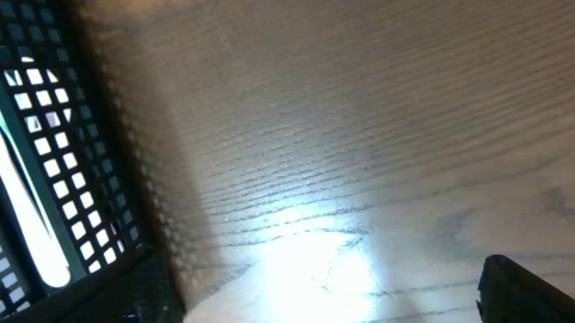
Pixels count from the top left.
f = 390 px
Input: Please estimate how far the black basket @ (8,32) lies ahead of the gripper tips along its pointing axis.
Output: That'd be 130 mm.
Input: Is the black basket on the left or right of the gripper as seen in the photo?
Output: For the black basket, it's left.
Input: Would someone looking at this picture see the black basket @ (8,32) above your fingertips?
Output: Yes.
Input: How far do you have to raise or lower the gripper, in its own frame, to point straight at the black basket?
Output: It's 39 mm up.
